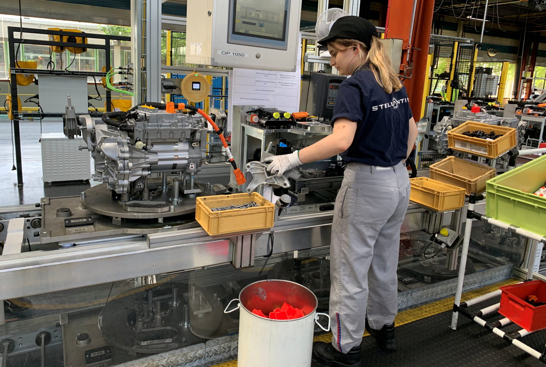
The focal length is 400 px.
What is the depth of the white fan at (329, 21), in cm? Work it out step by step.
Endpoints: (318, 40), (346, 11)
Physical span ≈ 27.3 cm
Apparent span = √((346 - 318)² + (40 - 11)²) = 40 px
Distance from the camera = focal length · physical span / apparent span = 400 · 27.3 / 40 = 273.0 cm
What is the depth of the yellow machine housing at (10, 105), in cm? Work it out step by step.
Endpoints: (8, 94), (12, 119)
Physical span ≈ 34.1 cm
Apparent span = √((12 - 8)² + (119 - 94)²) = 25 px
Distance from the camera = focal length · physical span / apparent span = 400 · 34.1 / 25 = 545.6 cm
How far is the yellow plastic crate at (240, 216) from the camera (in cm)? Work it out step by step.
Endpoints: (195, 217), (275, 209)
Physical span ≈ 36.6 cm
Apparent span = √((275 - 195)² + (217 - 209)²) = 80 px
Distance from the camera = focal length · physical span / apparent span = 400 · 36.6 / 80 = 183.0 cm
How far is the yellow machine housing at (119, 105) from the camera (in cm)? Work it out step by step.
Endpoints: (104, 104), (131, 105)
Physical span ≈ 39.3 cm
Apparent span = √((131 - 104)² + (105 - 104)²) = 27 px
Distance from the camera = focal length · physical span / apparent span = 400 · 39.3 / 27 = 582.2 cm
